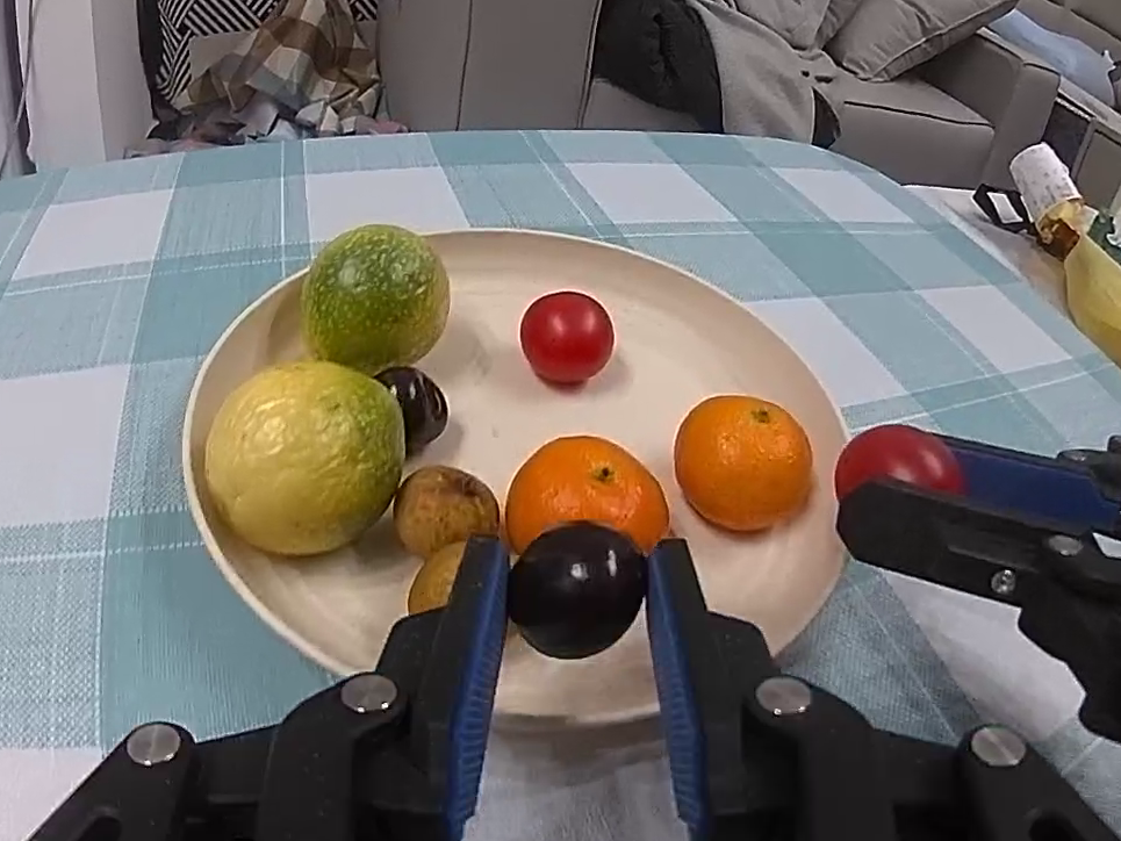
Judging by the image, how wide do you think the small tomato is?
Side to side, the width of the small tomato is about 3.0cm.

whats closer to the camera the small tomato or the orange
From the camera's viewpoint, the closer of the small tomato and the orange is the orange.

Could you estimate how far the bare tablecloth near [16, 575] is from the camera?
The camera sees the bare tablecloth at a depth of 14.6cm.

